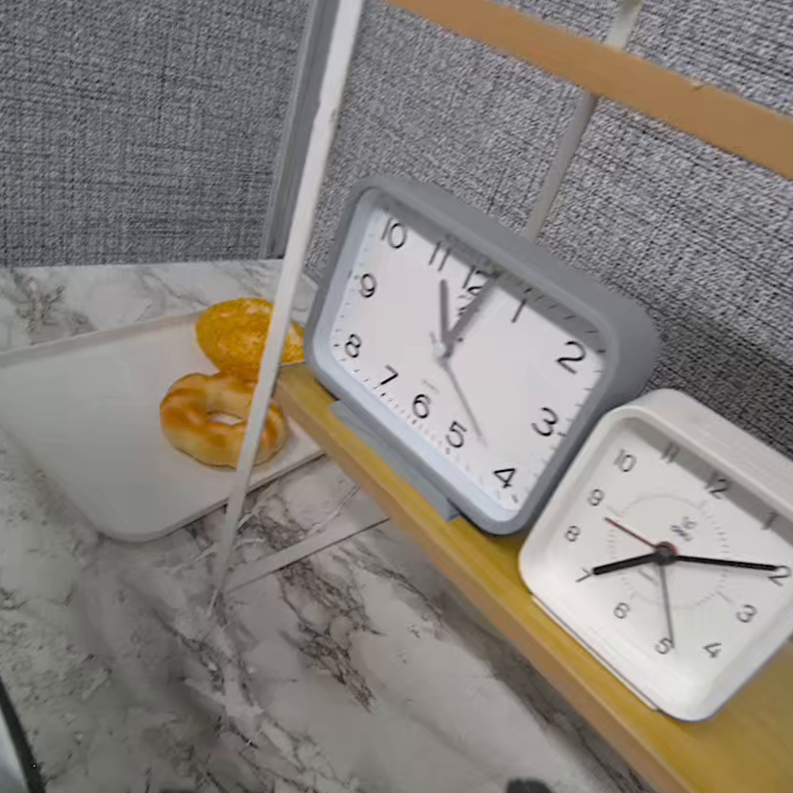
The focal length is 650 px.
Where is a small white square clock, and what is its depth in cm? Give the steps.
Pixel: (685, 551)
Edges: (607, 665), (760, 441)
Size in pixels = √((760 − 607)² + (665 − 441)²) = 271 px
Actual size ≈ 9.3 cm
Distance = focal length × actual size / size in pixels = 650 × 9.3 / 271 = 22.3 cm
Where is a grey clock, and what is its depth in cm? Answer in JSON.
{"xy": [474, 350], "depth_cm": 28.0}
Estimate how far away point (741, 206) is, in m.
0.531
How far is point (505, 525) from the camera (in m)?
0.271
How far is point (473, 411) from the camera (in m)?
0.286
